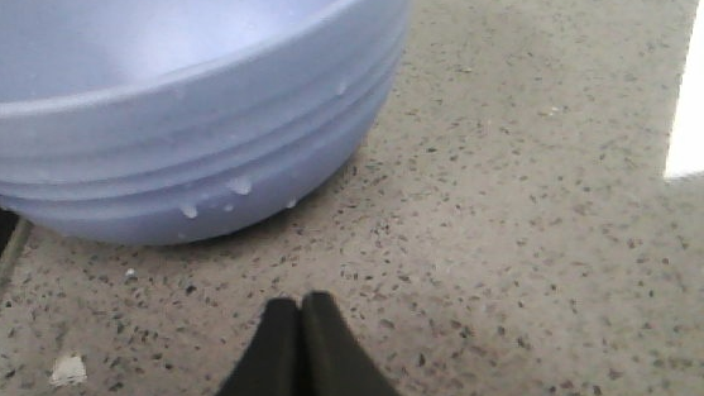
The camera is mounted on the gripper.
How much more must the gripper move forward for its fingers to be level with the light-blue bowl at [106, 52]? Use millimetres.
145

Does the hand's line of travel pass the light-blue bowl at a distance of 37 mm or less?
no

